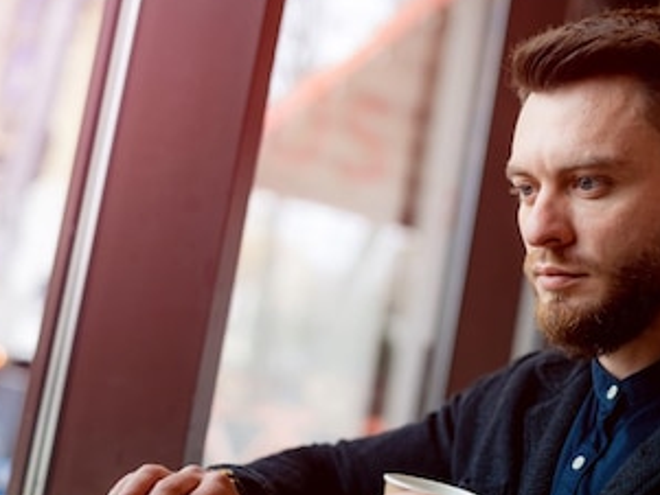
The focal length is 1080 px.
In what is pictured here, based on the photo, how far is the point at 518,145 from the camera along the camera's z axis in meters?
1.55

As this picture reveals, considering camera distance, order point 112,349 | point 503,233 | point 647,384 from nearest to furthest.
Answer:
point 647,384, point 112,349, point 503,233

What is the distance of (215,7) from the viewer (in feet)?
6.63

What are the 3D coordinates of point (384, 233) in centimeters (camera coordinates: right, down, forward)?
(16, -4, 321)

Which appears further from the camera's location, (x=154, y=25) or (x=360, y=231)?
(x=360, y=231)

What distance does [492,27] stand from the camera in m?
3.17

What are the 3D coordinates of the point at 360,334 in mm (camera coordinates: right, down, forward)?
(91, 257, 3176)

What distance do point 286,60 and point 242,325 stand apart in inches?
25.3

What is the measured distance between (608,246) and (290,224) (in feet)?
4.78

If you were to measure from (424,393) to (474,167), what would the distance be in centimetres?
66

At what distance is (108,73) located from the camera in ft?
6.75

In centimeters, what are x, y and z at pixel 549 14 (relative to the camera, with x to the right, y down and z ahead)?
(61, -65, 305)

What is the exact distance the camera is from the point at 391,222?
10.6ft

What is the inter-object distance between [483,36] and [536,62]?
1.69 metres

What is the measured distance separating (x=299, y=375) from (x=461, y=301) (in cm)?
49

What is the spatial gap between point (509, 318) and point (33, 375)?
4.91ft

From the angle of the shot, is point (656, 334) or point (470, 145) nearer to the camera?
point (656, 334)

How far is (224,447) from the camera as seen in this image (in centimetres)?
248

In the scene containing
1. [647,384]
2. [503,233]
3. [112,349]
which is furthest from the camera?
[503,233]

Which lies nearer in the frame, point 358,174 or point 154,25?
point 154,25

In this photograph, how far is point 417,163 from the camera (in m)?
3.30

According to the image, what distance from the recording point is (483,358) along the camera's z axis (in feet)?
9.83

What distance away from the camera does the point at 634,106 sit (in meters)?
1.49
